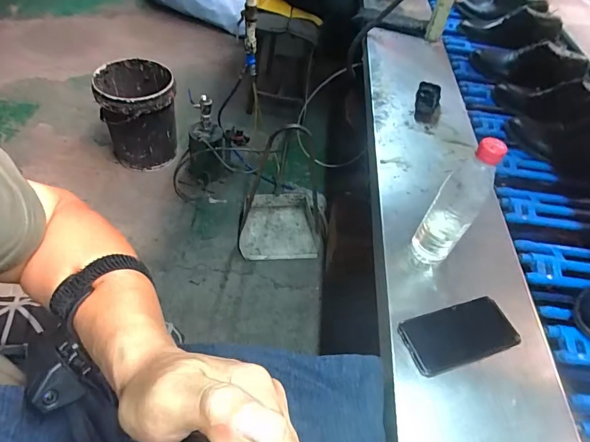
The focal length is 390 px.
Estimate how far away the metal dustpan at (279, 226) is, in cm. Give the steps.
Edges: (238, 238), (319, 238)
Real span parallel to the image plane ≈ 34.4 cm
Span in the image = 319 - 238 = 81 px
Depth = focal length × real span / span in the image = 390 × 34.4 / 81 = 165.6 cm
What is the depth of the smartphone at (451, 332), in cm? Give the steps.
Edges: (409, 352), (507, 318)
Real span parallel to the image plane ≈ 14.9 cm
Span in the image = √((507 - 409)² + (352 - 318)²) = 104 px
Depth = focal length × real span / span in the image = 390 × 14.9 / 104 = 55.9 cm
